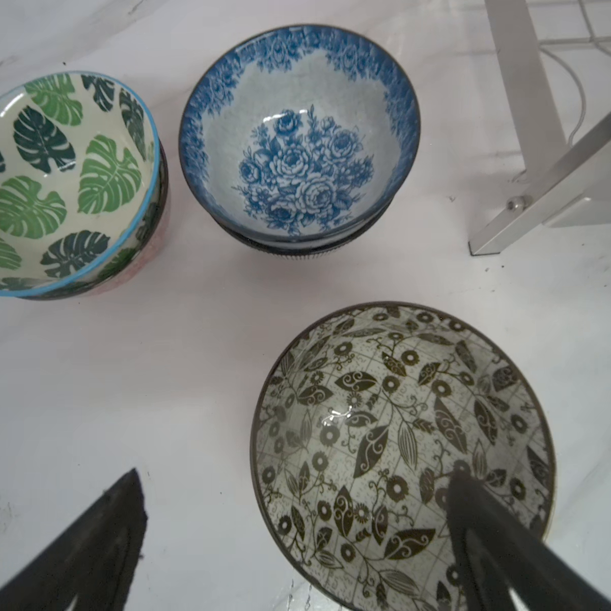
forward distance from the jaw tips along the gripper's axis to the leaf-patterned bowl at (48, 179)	15.8 cm
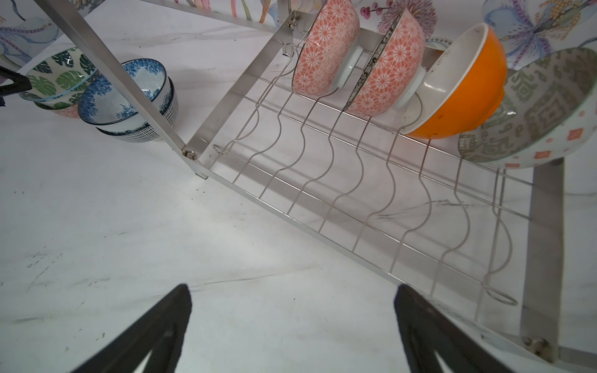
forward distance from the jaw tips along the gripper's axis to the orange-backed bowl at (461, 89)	13.9 cm
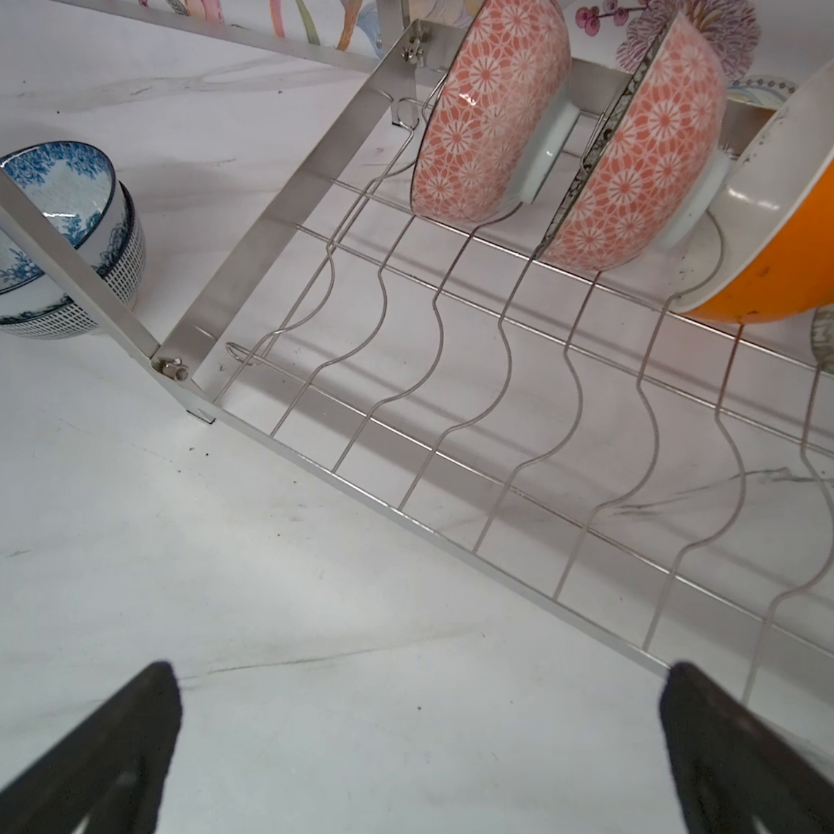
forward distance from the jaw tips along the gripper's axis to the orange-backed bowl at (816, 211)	13.3 cm
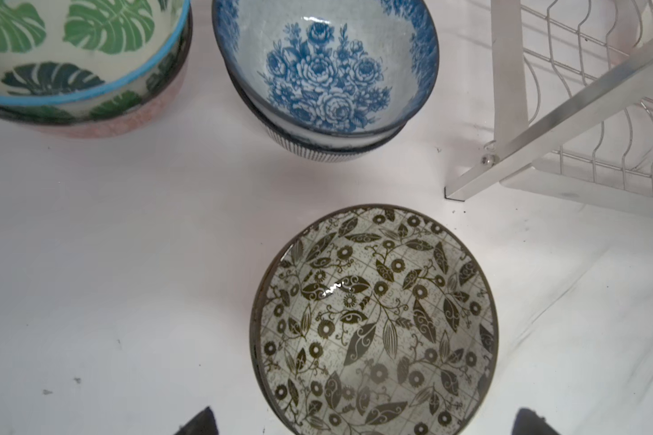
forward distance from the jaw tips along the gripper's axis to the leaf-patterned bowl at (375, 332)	8.6 cm
